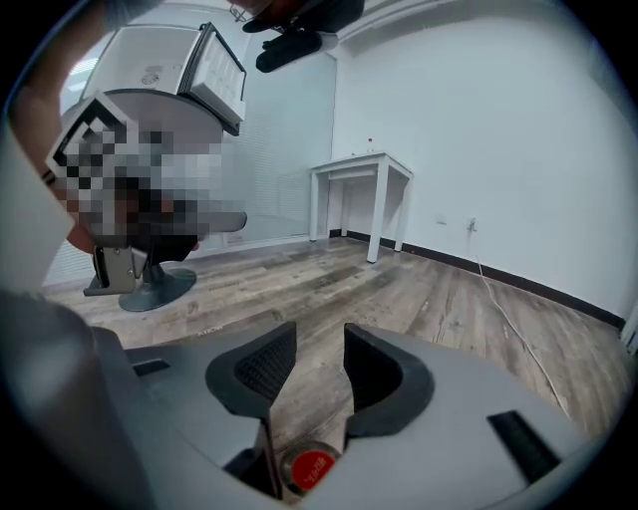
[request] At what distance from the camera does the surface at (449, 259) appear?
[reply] 1075 millimeters
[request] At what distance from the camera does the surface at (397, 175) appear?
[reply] 1139 millimeters
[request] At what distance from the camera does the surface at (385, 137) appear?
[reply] 1282 millimeters
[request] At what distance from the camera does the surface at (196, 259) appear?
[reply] 871 millimeters
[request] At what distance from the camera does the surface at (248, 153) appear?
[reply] 1018 millimeters
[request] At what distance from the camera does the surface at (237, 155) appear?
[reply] 970 millimeters
